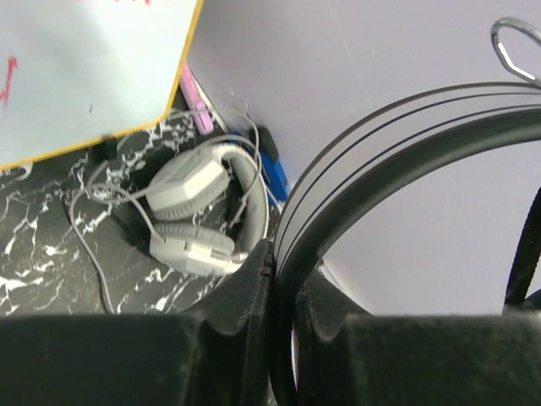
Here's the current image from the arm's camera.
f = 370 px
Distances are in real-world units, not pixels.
- distance from the point at column 401, row 183 to the point at column 364, row 299: 81 cm
- the point at column 388, row 375 to the point at column 1, row 216 dist: 46 cm
- farther from lens, the point at column 364, row 299 or the point at column 105, row 142: the point at column 364, row 299
- sensor-to-point at column 257, row 125 distance: 57 cm
- the point at column 257, row 125 ↔ the point at column 105, row 142 distance: 23 cm
